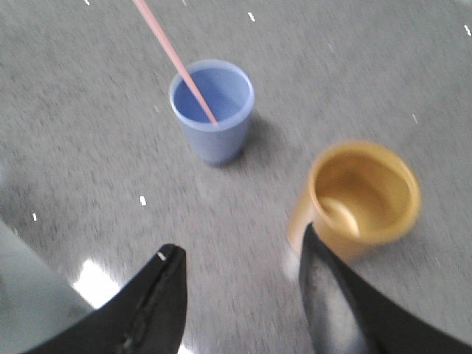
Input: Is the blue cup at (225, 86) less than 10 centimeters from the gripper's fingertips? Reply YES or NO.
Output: NO.
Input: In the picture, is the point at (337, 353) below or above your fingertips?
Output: Below.
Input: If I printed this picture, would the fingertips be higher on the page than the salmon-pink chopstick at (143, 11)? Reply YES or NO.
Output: NO.
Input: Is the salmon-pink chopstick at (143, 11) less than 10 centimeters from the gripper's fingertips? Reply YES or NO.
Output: NO.
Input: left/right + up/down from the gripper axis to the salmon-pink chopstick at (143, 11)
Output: Left: 7.9 centimeters; up: 8.6 centimeters.
